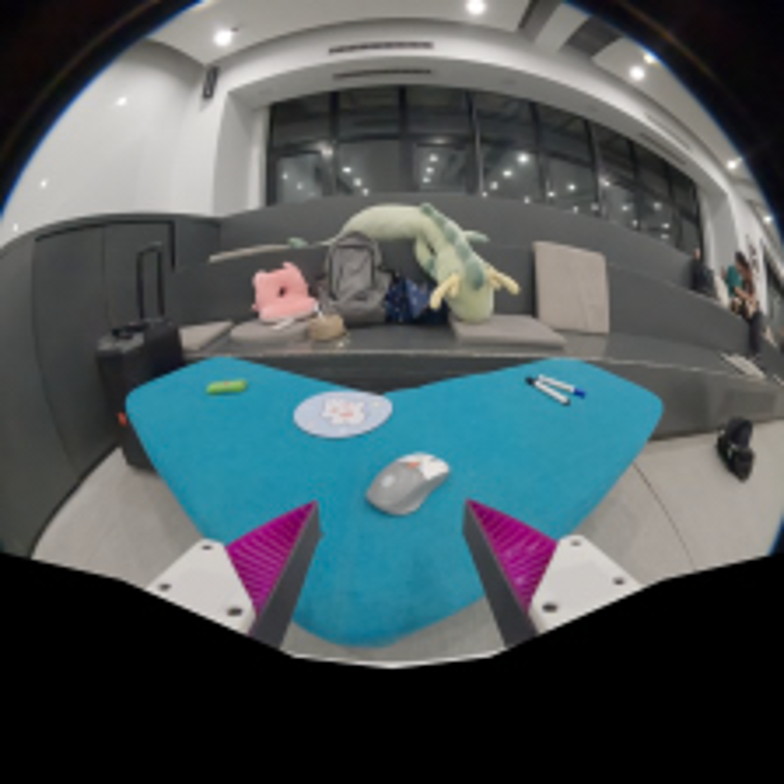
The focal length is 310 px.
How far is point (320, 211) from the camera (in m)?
1.789
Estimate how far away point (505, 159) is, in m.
2.278
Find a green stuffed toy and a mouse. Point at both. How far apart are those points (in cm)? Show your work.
Green stuffed toy: pixel (467, 281), depth ≈ 113.7 cm
Mouse: pixel (404, 484), depth ≈ 36.9 cm
Difference in the image plane ≈ 61.7 cm
Depth difference = 113.7 - 36.9 = 76.8 cm
Straight-line distance = √(difference in the image plane² + depth difference²) = √(61.7² + 76.8²) = 98.5 cm
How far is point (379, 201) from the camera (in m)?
1.758
